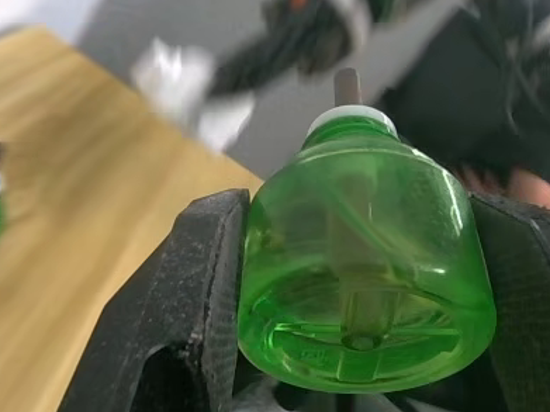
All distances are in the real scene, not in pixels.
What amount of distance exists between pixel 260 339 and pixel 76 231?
367mm

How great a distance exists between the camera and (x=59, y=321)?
37.2 centimetres

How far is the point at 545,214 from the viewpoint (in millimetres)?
84

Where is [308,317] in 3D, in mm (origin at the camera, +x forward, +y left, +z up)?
(94, -6, -19)

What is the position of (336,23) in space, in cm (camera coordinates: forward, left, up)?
(33.0, -3.8, 11.1)

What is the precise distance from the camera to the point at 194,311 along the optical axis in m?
0.07

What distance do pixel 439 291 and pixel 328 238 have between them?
0.061ft

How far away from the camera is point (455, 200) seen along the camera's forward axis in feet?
0.31

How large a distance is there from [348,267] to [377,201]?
13 millimetres

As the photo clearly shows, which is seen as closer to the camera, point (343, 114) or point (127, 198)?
point (343, 114)

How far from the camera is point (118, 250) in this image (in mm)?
441

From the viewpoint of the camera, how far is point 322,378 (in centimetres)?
10.4

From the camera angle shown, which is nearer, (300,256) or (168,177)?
(300,256)

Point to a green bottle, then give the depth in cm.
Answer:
(363, 266), 8.2 cm

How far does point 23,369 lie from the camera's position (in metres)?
0.34

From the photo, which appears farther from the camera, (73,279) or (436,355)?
(73,279)

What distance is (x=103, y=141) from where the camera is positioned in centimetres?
53.0

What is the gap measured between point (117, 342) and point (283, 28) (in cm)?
29.8
